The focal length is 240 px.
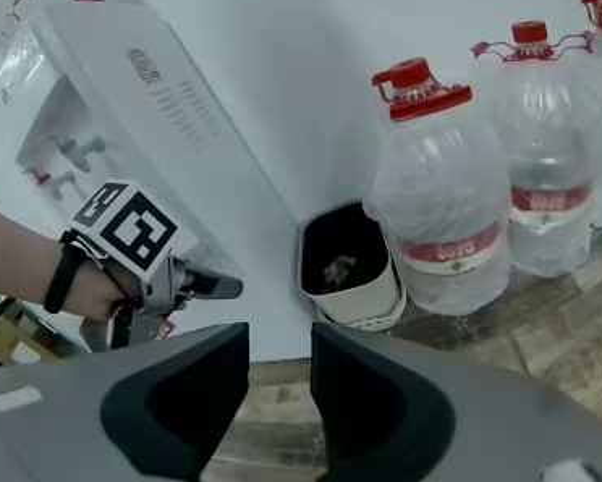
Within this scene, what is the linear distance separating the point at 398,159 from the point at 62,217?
58.9 centimetres

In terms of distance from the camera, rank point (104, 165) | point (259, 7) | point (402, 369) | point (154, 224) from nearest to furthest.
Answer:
point (402, 369) → point (154, 224) → point (104, 165) → point (259, 7)

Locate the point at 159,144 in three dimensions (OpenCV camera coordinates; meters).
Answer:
(-0.189, -0.124, 0.278)

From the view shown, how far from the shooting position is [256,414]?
573 millimetres

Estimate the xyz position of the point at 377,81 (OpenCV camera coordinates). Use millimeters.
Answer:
(152, -298, 396)

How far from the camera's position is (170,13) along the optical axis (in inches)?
12.56

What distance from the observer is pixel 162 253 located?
0.201 metres

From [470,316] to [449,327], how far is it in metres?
0.055

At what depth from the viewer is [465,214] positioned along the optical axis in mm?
333

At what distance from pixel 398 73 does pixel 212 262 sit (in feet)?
1.331

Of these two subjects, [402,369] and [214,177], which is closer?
[402,369]

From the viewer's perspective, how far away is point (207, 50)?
1.246 feet

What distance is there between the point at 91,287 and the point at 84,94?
0.739 ft

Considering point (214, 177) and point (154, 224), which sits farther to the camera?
point (214, 177)

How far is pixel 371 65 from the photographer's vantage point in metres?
0.403

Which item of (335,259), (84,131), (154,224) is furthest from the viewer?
(335,259)

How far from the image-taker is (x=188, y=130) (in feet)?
1.129

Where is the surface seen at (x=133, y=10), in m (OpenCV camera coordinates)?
(-0.282, -0.380, 0.246)

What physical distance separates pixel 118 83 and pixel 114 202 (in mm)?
191

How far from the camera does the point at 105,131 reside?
0.250m

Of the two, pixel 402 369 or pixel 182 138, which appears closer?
pixel 402 369

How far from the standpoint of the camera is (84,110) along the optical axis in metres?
0.220

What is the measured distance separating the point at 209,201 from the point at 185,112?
0.161 meters
